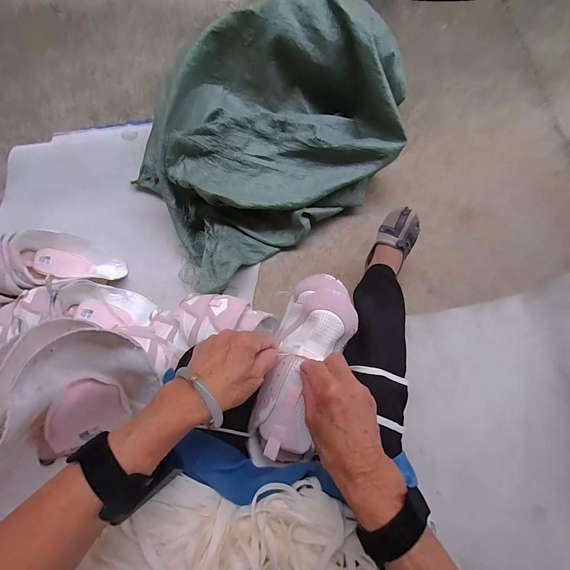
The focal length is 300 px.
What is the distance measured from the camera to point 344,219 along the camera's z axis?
850 mm

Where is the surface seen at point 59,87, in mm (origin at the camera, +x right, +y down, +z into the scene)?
(-801, -700, 1056)

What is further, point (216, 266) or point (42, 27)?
point (42, 27)

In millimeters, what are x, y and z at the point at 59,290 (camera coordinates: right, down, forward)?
(-487, 10, 649)

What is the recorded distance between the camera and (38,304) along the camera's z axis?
63.0cm

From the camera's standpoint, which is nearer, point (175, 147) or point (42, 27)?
point (175, 147)

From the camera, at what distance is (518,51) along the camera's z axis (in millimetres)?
1143

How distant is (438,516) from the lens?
2.015 feet

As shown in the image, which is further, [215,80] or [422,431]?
[215,80]

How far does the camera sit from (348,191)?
809 millimetres

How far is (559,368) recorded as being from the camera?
2.293ft

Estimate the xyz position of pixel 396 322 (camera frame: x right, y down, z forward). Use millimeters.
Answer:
(192, 65, 522)

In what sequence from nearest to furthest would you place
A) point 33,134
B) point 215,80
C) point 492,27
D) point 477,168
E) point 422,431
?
point 422,431, point 215,80, point 477,168, point 33,134, point 492,27

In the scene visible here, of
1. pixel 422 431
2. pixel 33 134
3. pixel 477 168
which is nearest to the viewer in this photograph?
pixel 422 431

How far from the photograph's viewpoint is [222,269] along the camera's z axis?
0.726 meters

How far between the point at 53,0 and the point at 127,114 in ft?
2.373

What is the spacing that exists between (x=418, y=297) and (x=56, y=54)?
1.496 meters

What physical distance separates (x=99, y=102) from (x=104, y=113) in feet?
0.168

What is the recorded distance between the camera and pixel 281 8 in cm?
68.4

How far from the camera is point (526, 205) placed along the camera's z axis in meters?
0.894

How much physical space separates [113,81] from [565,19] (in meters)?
1.759

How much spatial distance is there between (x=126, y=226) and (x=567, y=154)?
1343 millimetres

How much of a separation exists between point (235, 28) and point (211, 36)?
0.060 m
